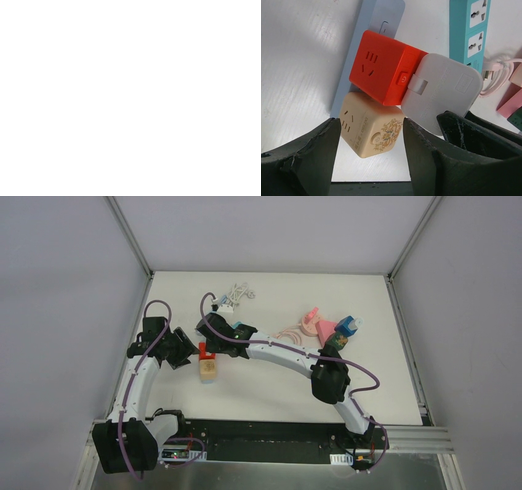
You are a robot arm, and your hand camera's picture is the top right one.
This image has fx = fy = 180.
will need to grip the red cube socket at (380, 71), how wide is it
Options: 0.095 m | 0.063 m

0.063 m

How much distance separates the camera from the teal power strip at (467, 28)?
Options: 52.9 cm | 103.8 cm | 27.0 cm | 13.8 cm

27.0 cm

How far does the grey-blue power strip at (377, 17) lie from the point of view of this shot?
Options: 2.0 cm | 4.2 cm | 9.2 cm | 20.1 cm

20.1 cm

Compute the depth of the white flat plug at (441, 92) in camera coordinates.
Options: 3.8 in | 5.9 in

5.9 in

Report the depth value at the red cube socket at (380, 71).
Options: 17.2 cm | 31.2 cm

17.2 cm

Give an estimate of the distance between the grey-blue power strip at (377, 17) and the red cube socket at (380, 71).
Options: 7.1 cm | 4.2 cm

7.1 cm

